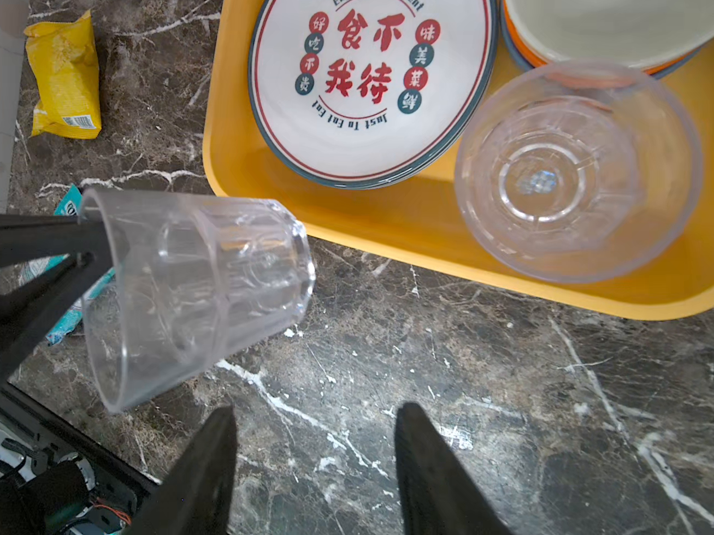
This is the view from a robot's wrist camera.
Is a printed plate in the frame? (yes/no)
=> yes
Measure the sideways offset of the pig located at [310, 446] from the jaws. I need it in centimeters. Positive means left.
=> not visible
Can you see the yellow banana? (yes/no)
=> no
